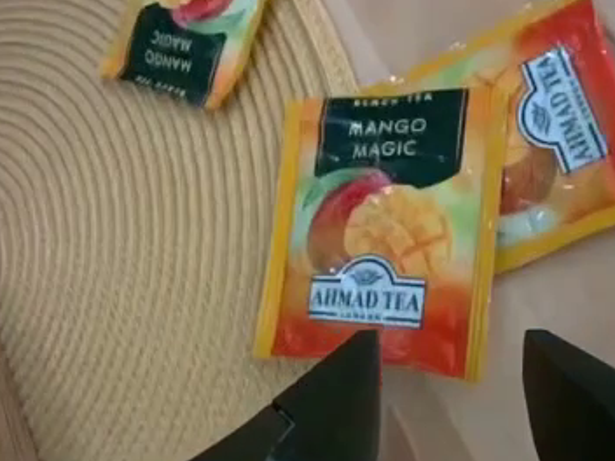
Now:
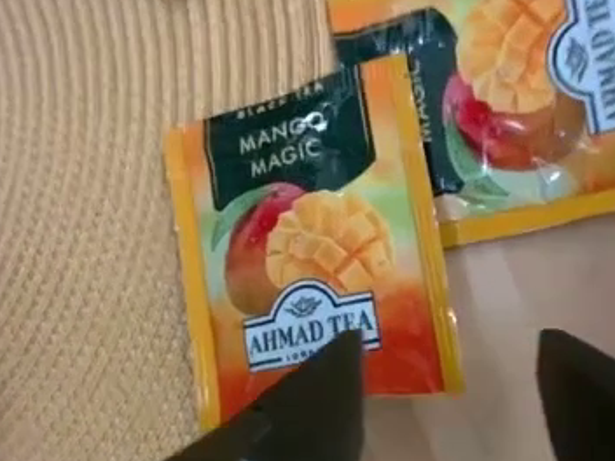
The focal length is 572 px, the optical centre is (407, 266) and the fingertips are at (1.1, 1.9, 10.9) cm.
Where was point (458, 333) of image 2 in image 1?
[485, 338]
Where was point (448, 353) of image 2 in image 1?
[474, 351]
